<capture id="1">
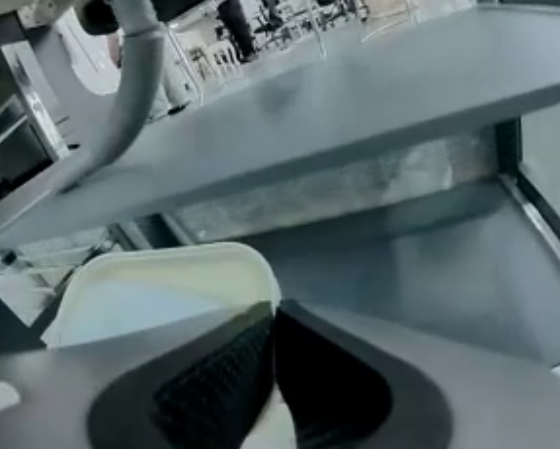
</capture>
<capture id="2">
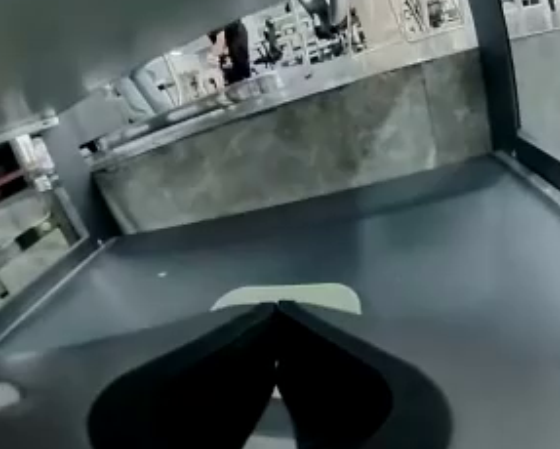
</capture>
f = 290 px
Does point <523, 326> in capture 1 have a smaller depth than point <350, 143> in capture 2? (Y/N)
Y

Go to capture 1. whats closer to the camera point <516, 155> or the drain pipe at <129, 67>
the drain pipe at <129, 67>

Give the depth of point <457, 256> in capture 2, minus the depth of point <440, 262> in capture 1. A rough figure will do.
-0.12m

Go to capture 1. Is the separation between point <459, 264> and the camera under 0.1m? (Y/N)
N

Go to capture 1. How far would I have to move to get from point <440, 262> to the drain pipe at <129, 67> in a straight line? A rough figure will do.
0.39m

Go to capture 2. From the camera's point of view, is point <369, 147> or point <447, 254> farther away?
point <369, 147>

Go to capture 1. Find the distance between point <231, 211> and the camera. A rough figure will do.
0.56m

